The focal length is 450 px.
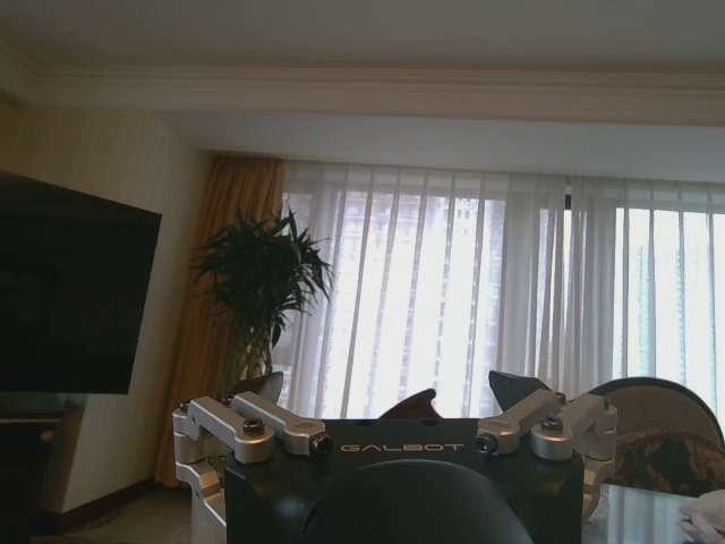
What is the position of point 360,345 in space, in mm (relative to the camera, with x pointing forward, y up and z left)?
(2962, -450, 17)

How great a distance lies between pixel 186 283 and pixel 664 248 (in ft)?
10.29

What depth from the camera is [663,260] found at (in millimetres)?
2819

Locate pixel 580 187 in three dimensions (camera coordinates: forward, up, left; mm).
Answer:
(2979, 601, -1457)

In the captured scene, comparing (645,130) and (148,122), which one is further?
(148,122)

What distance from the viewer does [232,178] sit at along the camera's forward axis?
313.8cm

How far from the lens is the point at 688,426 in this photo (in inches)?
79.46

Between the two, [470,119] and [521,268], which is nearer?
[470,119]

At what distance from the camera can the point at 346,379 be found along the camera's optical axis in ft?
9.62

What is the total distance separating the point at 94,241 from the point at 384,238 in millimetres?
1719

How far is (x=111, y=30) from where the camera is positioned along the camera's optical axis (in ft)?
7.09

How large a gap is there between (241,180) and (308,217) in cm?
52.7

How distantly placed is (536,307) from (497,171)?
0.95m

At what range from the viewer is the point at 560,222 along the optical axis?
2937mm

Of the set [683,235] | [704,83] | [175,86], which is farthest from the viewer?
[683,235]

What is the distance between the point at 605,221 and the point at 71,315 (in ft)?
10.22

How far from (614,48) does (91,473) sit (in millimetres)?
3299

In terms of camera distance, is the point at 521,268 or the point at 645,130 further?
the point at 521,268

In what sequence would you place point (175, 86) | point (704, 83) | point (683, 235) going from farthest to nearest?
point (683, 235) > point (175, 86) > point (704, 83)

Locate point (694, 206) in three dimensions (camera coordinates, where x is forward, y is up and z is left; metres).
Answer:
(2.855, 0.454, -2.141)

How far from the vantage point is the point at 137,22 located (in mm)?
2082

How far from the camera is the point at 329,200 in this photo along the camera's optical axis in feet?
10.48

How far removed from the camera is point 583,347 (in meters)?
2.80
